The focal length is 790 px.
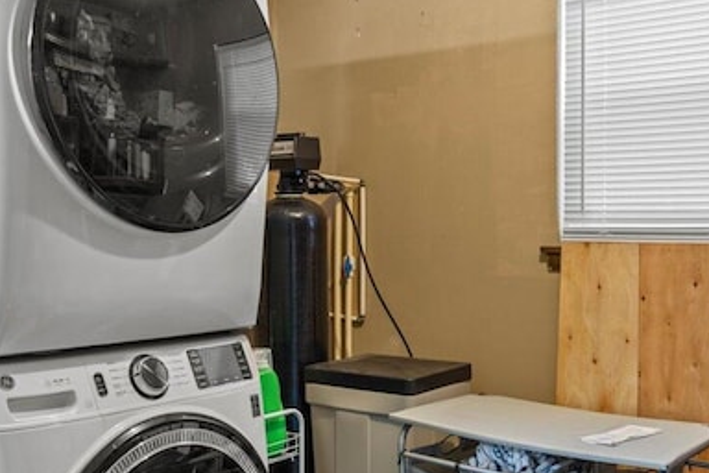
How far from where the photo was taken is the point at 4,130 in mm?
1432

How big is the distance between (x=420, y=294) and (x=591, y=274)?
0.74 meters

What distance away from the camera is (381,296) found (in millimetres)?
3196

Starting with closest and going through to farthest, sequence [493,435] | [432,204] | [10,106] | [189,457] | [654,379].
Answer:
[10,106] < [189,457] < [493,435] < [654,379] < [432,204]

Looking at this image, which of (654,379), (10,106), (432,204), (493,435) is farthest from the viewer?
(432,204)

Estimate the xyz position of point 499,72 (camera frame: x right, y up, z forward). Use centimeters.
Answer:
(53, 59, 288)

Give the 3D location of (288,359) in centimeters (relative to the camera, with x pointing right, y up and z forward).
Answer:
(-23, -44, 282)

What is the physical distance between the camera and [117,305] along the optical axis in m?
1.65

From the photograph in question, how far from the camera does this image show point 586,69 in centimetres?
269

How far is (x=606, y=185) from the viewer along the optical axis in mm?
2643

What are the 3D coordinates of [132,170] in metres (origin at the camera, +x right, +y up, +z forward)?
(-0.45, 0.13, 1.60)

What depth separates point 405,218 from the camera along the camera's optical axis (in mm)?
3132

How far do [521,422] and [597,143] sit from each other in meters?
1.01

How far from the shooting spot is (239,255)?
1.90 m

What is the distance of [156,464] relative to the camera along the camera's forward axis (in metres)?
1.67

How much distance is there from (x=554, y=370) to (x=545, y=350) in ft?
0.25

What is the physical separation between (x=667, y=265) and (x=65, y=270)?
177 cm

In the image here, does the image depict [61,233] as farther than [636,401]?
No

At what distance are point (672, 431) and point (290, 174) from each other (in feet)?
5.17

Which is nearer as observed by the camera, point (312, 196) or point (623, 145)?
point (623, 145)

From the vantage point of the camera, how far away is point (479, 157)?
2.94 meters

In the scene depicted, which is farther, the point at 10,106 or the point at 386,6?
the point at 386,6

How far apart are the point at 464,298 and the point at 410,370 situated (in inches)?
18.7
